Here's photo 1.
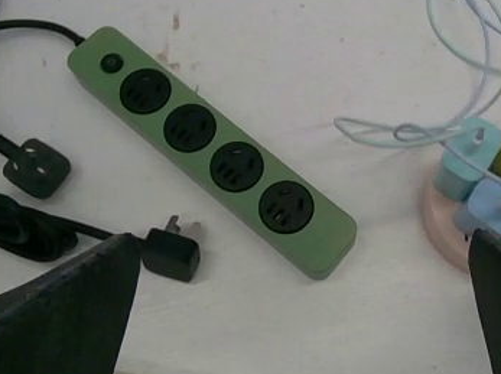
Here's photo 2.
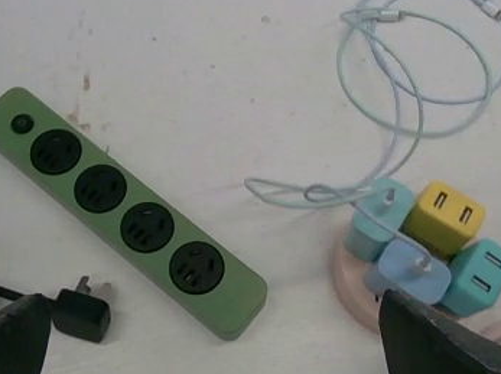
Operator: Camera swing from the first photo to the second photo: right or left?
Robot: Right.
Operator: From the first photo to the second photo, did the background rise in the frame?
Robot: No.
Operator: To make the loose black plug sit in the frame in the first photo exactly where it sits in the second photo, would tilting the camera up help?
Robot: Yes.
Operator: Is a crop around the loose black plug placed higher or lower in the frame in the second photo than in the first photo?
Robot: Lower.
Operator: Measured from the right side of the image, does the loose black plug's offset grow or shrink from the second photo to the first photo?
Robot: Shrink.
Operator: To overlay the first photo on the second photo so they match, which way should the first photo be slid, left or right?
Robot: Left.
